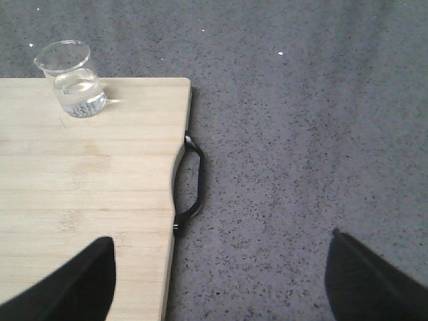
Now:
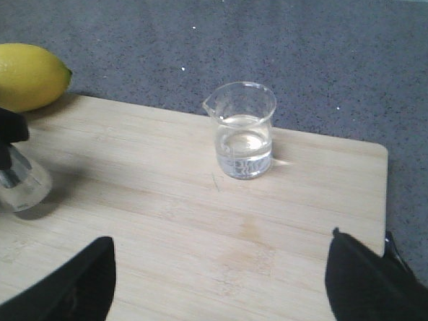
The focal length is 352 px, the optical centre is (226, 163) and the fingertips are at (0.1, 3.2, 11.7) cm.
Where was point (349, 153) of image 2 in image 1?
[163, 87]
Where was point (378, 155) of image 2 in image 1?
[183, 85]
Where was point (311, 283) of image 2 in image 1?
[136, 169]
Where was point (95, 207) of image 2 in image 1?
out of view
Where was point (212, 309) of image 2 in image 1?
[65, 199]
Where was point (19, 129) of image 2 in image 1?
out of view
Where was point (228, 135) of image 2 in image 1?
[66, 86]
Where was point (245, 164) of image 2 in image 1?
[84, 106]
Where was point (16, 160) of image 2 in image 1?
out of view
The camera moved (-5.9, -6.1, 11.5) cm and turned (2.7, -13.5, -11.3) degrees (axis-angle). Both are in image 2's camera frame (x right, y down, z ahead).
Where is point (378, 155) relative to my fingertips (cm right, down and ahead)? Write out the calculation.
Same point in image 1: (183, 85)
Lens distortion: small
With the camera's turn undone = (183, 85) rotated by (-2.7, 13.5, 11.3) degrees = (280, 103)
Shift in x = 280 - 378 = -98 px
Pixels from centre = 280 - 226 = 54 px
Depth = (focal length · move right - pixels from centre · move ahead) / shift = (352 · (-5.9) - 54 · 11.5) / (-98) = (-2076.8 - 621) / (-98) = -2697.8 / (-98) = 27.5 cm
Right of the camera = (x - centre x) · depth / focal length = (378 - 226) · 27.5 / 352 = 11.9 cm
Down from the camera = (y - centre y) · depth / focal length = (155 - 163) · 27.5 / 352 = -0.6 cm
Offset = (right, down, depth) - fingertips = (11.9, -0.6, 27.5) - (0.1, 3.2, 11.7) = (11.8, -3.8, 15.8) cm
If I closed now, would that point be between the fingertips? no
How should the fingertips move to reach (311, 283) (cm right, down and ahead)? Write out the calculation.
Same point in image 1: (136, 169)
Lens distortion: small
With the camera's turn undone = (136, 169) rotated by (-2.7, 13.5, 11.3) degrees = (219, 176)
Shift in y = 176 - 283 = -107 px
Pixels from centre = 176 - 163 = 13 px
Depth = (focal length · move down - pixels from centre · move ahead) / shift = (352 · (-6.1) - 13 · 11.5) / (-107) = (-2147.2 - 149.5) / (-107) = -2296.7 / (-107) = 21.5 cm
Right of the camera = (x - centre x) · depth / focal length = (311 - 226) · 21.5 / 352 = 5.2 cm
Down from the camera = (y - centre y) · depth / focal length = (283 - 163) · 21.5 / 352 = 7.3 cm
Offset = (right, down, depth) - fingertips = (5.2, 7.3, 21.5) - (0.1, 3.2, 11.7) = (5.1, 4.1, 9.8) cm
If I closed now, would that point be between the fingertips? no
